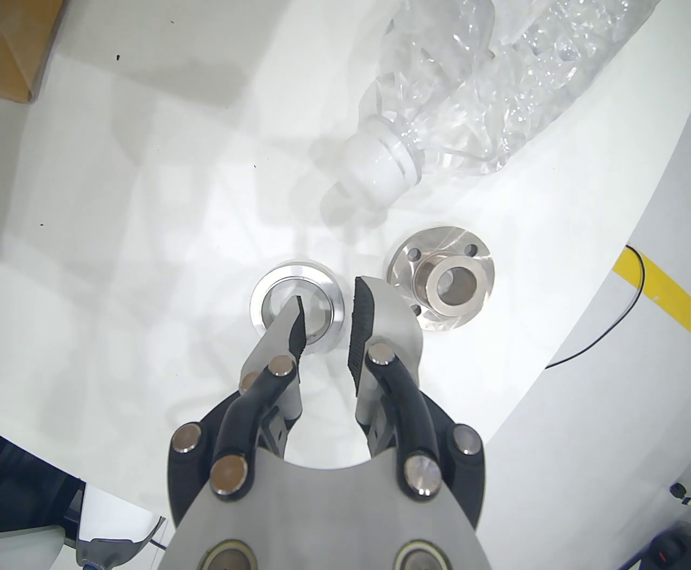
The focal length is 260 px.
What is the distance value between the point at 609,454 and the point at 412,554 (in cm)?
148.9

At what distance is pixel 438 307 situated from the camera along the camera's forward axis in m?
0.141

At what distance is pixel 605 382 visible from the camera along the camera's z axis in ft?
2.874

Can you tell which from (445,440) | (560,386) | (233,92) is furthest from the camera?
(560,386)

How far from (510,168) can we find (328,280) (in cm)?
11.7

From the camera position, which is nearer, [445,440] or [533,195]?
[445,440]

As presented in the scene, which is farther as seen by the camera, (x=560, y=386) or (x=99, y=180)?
(x=560, y=386)

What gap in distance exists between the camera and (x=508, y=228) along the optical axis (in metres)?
0.144

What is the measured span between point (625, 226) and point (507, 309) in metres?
0.087

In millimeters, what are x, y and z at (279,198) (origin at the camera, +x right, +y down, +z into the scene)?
(-34, -47, 141)

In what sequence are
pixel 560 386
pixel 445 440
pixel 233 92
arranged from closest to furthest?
pixel 445 440
pixel 233 92
pixel 560 386

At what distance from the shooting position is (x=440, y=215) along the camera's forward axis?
144mm

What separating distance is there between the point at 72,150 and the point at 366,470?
20.9cm

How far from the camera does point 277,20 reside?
0.122 meters

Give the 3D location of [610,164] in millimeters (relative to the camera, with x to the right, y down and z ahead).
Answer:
(152, -70, 137)

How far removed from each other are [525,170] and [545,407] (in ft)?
3.488

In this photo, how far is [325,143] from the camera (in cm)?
13.6

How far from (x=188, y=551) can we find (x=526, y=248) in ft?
0.596

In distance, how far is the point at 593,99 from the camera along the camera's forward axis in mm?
131

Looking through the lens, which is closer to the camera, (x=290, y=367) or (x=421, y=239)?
(x=290, y=367)

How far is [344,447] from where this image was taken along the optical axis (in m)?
0.176

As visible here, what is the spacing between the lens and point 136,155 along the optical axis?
13.5 cm

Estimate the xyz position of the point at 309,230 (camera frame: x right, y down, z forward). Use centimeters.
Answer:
(-1.8, -3.0, 14.5)
